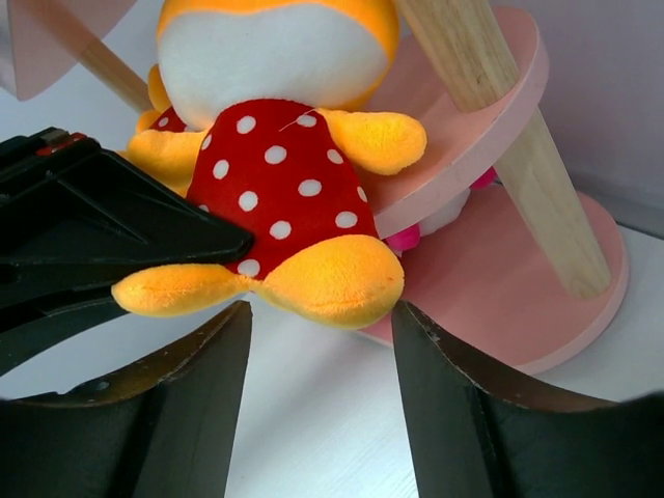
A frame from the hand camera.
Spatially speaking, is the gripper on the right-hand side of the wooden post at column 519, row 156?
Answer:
no
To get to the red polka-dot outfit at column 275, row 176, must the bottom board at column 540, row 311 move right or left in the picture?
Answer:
left
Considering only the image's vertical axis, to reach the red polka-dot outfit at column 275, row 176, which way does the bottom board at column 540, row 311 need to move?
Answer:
up
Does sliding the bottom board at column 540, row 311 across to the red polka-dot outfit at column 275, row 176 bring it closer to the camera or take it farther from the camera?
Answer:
closer
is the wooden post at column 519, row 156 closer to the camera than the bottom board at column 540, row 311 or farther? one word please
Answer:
closer
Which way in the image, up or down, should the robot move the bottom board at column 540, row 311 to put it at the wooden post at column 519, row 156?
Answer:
up
